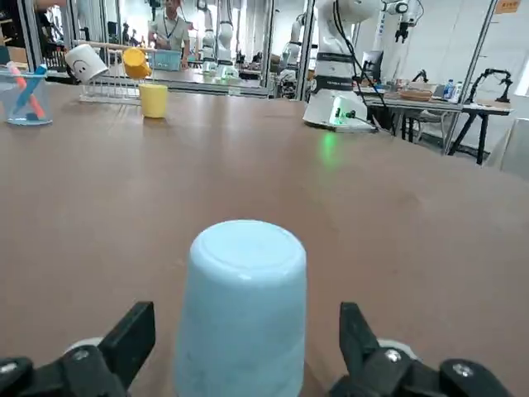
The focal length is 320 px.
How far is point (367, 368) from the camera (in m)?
0.090
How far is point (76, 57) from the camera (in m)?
0.961
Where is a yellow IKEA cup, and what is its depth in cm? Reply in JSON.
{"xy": [135, 62], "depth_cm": 100.8}
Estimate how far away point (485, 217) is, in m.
0.447
